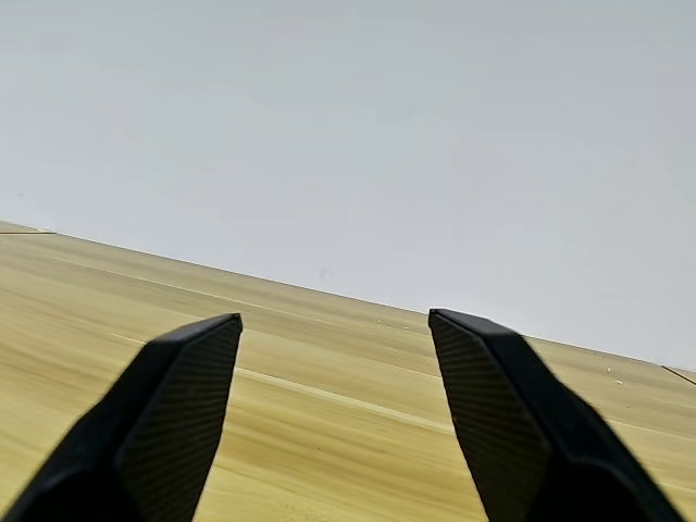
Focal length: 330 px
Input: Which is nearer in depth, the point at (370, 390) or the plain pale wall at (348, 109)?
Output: The point at (370, 390) is the nearer one.
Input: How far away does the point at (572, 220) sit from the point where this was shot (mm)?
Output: Roughly 533 mm from the viewpoint.
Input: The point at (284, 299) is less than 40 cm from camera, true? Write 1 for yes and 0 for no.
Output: 0
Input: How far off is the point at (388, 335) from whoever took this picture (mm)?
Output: The point at (388, 335) sits about 496 mm away.
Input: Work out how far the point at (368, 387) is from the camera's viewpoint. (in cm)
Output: The camera is 34.2 cm from the point at (368, 387).
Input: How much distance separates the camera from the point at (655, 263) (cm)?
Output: Approximately 52.8 cm.
